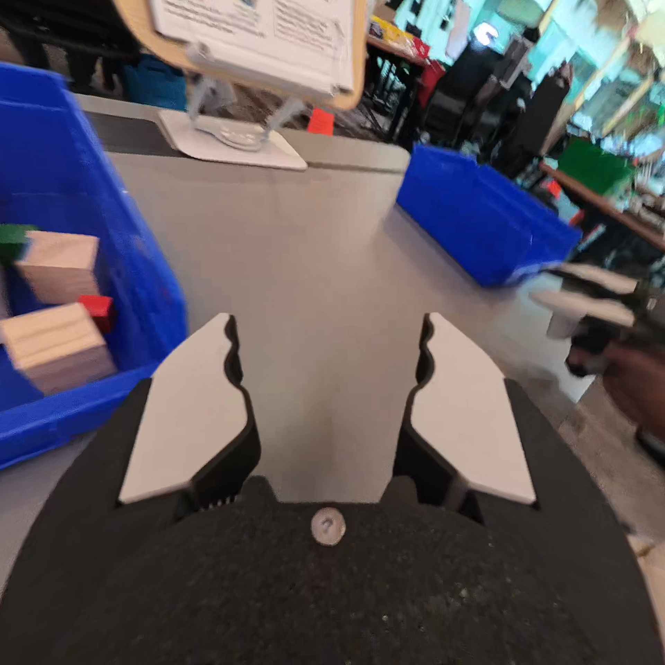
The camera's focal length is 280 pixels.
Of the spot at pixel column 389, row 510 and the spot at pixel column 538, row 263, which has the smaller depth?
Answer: The spot at pixel column 389, row 510.
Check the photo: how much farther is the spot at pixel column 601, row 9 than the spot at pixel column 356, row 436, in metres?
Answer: 4.047 metres.
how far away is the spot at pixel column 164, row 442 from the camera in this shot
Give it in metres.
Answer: 0.067 metres.
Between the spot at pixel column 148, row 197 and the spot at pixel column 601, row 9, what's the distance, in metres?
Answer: 7.584 metres.
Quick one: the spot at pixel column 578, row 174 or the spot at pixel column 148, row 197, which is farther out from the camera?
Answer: The spot at pixel column 578, row 174.
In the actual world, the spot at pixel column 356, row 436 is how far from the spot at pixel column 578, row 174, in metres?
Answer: 1.846 metres.
